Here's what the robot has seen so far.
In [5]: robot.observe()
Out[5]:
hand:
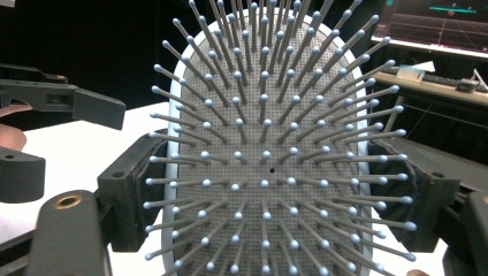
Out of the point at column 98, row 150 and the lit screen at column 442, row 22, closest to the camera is the point at column 98, row 150.
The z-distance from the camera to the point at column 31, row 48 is 82 centimeters.
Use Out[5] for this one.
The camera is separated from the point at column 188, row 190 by 8 centimeters.
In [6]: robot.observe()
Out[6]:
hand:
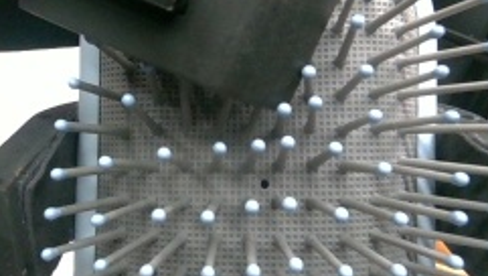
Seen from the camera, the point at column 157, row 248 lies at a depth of 8 centimeters.
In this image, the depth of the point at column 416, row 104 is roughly 9 centimeters.
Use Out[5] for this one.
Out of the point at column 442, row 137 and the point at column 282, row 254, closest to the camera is the point at column 282, row 254.
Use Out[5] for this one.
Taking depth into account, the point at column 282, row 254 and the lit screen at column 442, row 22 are 163 centimeters apart.
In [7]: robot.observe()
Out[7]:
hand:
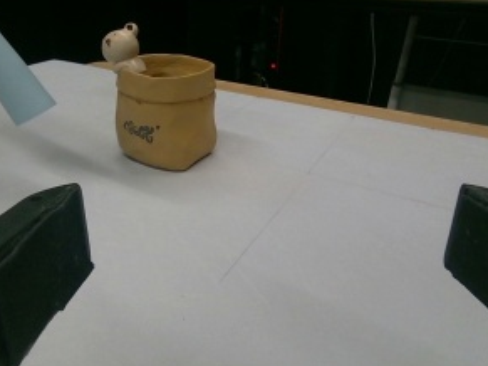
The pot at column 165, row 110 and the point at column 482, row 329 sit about 23 centimeters from each other.
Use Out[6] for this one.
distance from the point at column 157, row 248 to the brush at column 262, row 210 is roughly 2 centimeters
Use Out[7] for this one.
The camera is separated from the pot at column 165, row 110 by 27 centimeters.
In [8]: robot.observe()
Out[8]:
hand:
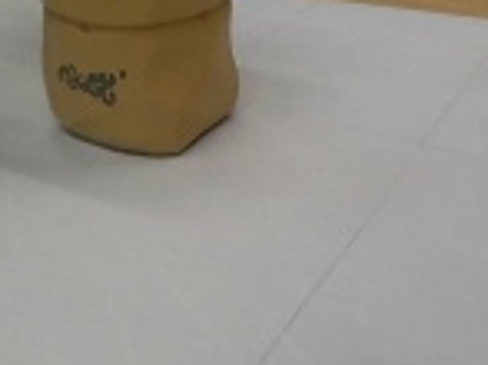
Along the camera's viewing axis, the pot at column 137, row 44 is 28 centimeters out.
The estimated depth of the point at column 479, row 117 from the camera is 31 centimeters.
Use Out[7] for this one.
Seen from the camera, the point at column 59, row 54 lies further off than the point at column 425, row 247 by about 89 centimeters.
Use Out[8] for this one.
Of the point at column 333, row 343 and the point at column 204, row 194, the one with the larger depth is the point at column 204, row 194.
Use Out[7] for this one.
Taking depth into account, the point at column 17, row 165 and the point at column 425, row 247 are 31 centimeters apart.
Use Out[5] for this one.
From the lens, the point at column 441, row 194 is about 7 centimeters away.
